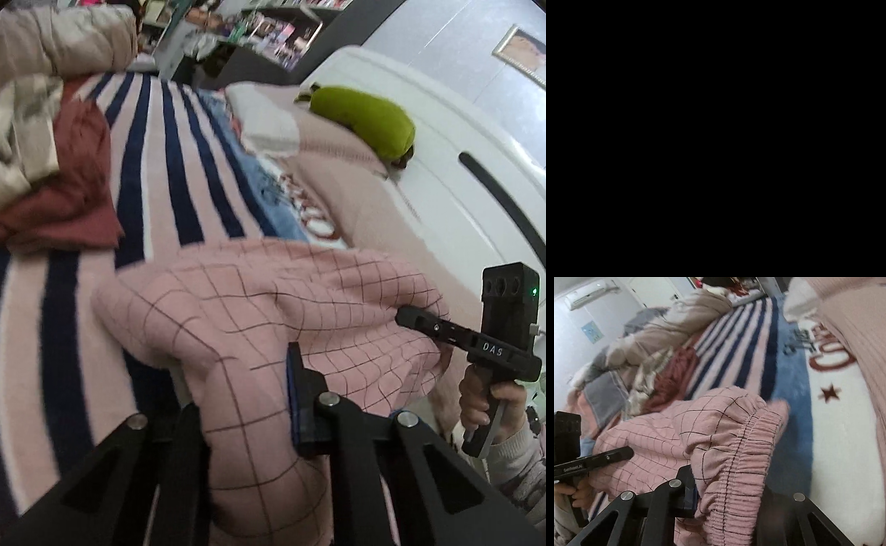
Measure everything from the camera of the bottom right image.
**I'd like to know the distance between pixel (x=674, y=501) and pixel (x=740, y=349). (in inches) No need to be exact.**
About 18in, straight-line.

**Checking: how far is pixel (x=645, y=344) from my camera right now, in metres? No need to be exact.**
Its depth is about 0.65m.

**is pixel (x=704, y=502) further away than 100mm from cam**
no

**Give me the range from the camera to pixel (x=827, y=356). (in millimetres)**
Estimated at 248mm.

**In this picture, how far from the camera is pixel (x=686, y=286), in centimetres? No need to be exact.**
Depth: 214cm.

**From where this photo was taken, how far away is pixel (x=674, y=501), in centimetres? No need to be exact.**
Maybe 7cm.

